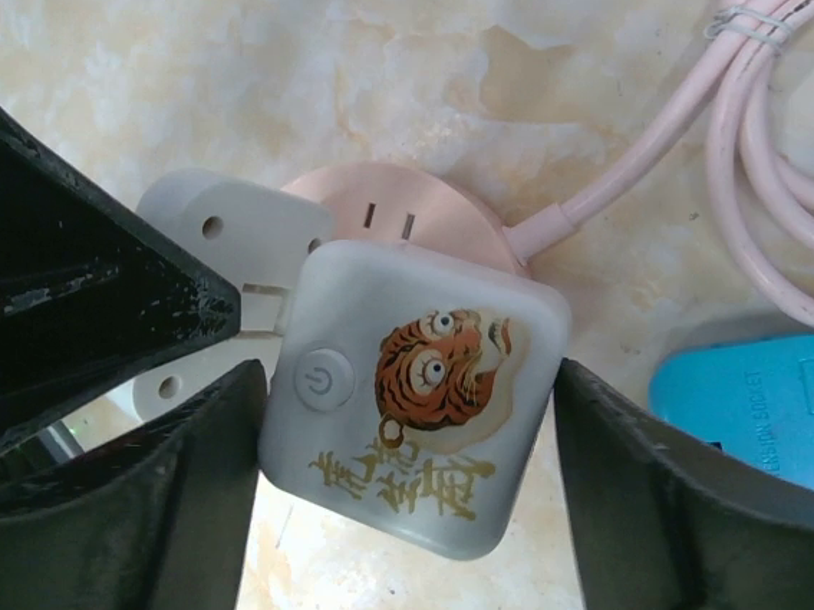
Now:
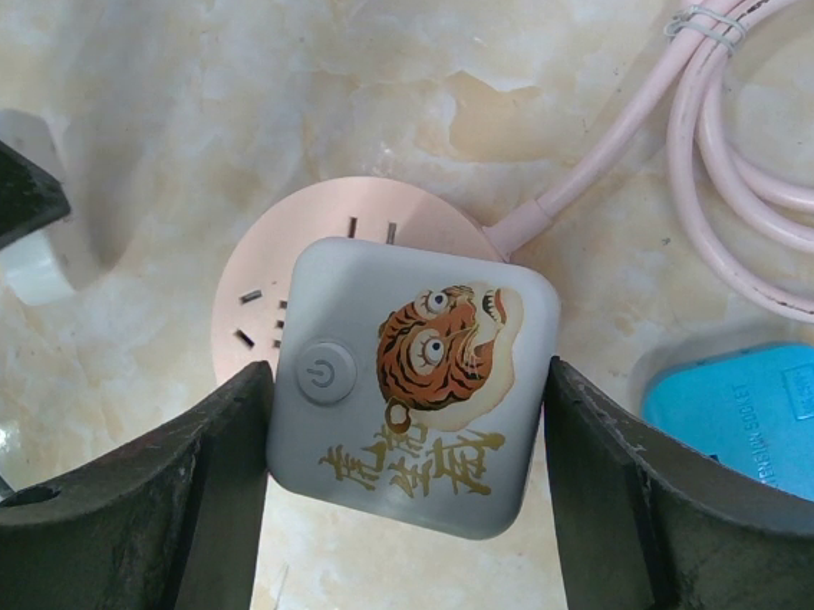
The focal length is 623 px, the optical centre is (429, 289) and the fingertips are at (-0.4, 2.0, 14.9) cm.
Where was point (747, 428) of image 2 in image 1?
[756, 417]
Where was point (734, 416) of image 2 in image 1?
[743, 404]
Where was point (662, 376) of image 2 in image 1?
[675, 356]
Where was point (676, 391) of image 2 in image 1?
[687, 372]
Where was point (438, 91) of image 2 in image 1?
[471, 45]
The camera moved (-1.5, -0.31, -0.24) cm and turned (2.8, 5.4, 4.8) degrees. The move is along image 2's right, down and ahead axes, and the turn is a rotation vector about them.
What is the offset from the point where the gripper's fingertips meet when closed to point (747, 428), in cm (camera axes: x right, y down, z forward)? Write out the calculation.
Match in image 1: (756, 417)
Lens distortion: small
With the camera's turn undone = (756, 417) rotated by (-2.8, -5.4, -4.8) degrees = (698, 418)
Parallax in x = 698 - 747 = -49 px
Pixels from centre = 698 - 429 = 269 px
Depth = (focal length × move right - pixels from centre × move ahead) / parallax = (623 × (-1.5) - 269 × (-0.24)) / (-49) = (-934.5 - (-64.56)) / (-49) = -869.94 / (-49) = 17.8 cm
Right of the camera = (x - centre x) × depth / focal length = (747 - 429) × 17.8 / 623 = 9.1 cm
Down from the camera = (y - centre y) × depth / focal length = (428 - 289) × 17.8 / 623 = 4.0 cm
From the fingertips = (right, down, depth) - fingertips = (9.1, 4.0, 17.8) - (-0.4, 2.0, 14.9) = (9.5, 2.0, 2.9) cm
Would closing now pinch that exact spot? no
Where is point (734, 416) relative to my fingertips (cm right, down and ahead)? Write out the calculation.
Match in image 1: (743, 404)
Lens distortion: small
With the camera's turn undone = (743, 404) rotated by (-2.8, -5.4, -4.8) degrees = (684, 407)
Parallax in x = 684 - 734 = -50 px
Pixels from centre = 684 - 429 = 255 px
Depth = (focal length × move right - pixels from centre × move ahead) / parallax = (623 × (-1.5) - 255 × (-0.24)) / (-50) = (-934.5 - (-61.2)) / (-50) = -873.3 / (-50) = 17.5 cm
Right of the camera = (x - centre x) × depth / focal length = (734 - 429) × 17.5 / 623 = 8.6 cm
Down from the camera = (y - centre y) × depth / focal length = (416 - 289) × 17.5 / 623 = 3.6 cm
From the fingertips = (right, down, depth) - fingertips = (8.6, 3.6, 17.5) - (-0.4, 2.0, 14.9) = (9.0, 1.6, 2.6) cm
Would closing now pinch that exact spot? no
